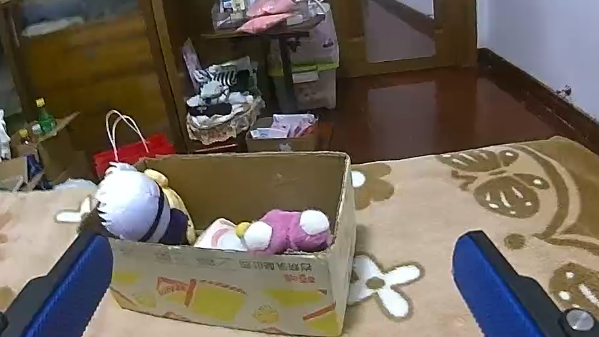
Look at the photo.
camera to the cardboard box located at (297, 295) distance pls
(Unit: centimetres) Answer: 30.4 cm
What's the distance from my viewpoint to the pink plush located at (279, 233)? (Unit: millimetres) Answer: 285 mm
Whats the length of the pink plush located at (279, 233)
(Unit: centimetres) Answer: 6.1 cm
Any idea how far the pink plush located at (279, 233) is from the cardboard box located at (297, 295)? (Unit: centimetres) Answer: 6.5 cm
